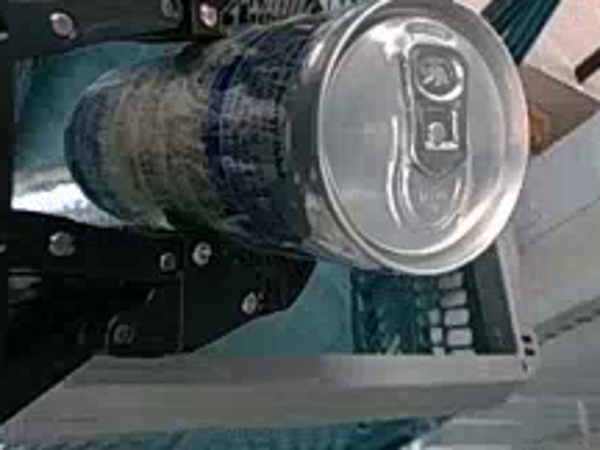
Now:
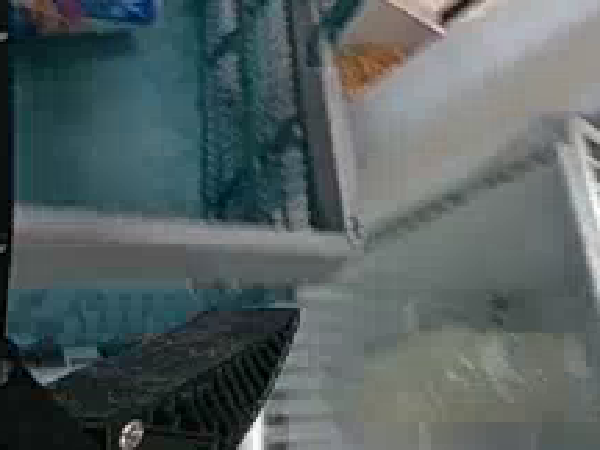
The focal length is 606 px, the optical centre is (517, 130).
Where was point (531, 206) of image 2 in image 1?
out of view
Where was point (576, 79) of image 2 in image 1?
out of view
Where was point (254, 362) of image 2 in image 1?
out of view
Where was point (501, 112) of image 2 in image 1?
out of view
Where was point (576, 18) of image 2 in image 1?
out of view
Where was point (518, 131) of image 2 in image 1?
out of view
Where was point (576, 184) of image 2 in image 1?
out of view
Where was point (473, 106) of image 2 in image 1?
out of view
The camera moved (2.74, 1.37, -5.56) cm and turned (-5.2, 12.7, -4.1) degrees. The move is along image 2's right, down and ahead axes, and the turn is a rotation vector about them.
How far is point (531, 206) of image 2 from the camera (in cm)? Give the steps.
In image 1: out of view, so can't triangulate
Estimated depth ~ 44.1 cm
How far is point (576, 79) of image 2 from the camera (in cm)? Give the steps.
In image 1: out of view, so can't triangulate
Estimated depth ~ 31.8 cm
